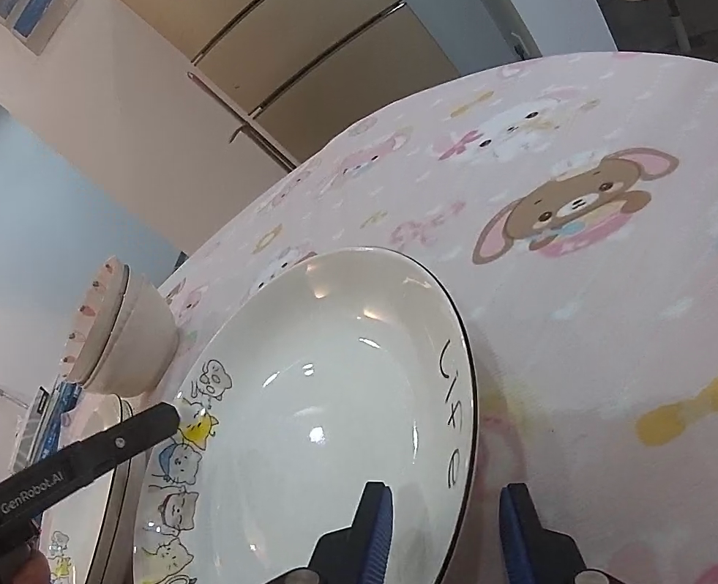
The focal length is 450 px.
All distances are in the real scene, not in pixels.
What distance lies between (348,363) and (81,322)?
353 mm

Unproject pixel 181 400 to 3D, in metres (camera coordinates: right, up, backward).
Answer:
(-0.106, -0.058, -0.244)

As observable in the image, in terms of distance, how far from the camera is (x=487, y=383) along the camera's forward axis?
151 mm

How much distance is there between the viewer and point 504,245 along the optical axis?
189 mm

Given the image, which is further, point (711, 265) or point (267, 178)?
point (267, 178)

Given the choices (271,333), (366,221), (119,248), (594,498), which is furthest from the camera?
(119,248)

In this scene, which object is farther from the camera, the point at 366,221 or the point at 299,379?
the point at 366,221

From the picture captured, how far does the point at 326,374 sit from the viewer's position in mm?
202

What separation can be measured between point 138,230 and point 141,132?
2.04m

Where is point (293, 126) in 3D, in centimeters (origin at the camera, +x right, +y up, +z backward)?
(-20.0, 47.4, -122.1)

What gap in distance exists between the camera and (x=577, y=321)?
141 millimetres

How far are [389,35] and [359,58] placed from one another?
0.10 metres

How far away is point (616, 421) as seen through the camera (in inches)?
4.36

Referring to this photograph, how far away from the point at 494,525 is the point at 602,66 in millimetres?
277

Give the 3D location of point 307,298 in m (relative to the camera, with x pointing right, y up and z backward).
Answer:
(-0.026, -0.003, -0.225)

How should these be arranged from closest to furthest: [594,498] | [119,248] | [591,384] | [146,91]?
1. [594,498]
2. [591,384]
3. [146,91]
4. [119,248]

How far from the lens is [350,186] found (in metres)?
0.34

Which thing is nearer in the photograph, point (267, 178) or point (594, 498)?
point (594, 498)

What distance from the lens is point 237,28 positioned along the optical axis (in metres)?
1.02

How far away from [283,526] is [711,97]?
0.951ft

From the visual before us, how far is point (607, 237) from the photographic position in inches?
6.09

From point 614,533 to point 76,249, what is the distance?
3.58 meters

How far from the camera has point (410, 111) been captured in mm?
366
